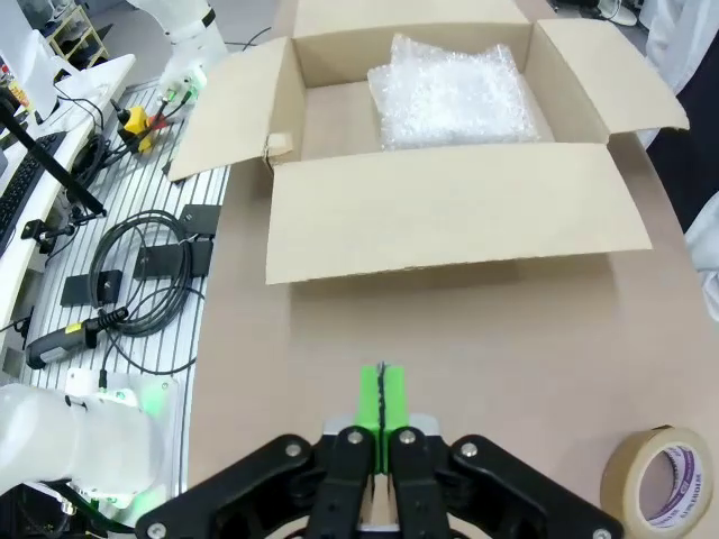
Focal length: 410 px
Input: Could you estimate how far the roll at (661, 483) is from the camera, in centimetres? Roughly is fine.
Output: Close to 26 centimetres.
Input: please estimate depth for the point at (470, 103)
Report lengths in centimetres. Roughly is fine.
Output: It's roughly 39 centimetres from the lens.
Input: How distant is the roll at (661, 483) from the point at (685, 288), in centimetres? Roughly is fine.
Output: Looks like 20 centimetres.
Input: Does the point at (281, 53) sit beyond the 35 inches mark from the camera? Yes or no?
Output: No.
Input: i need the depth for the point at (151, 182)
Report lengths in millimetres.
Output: 736 millimetres, roughly.
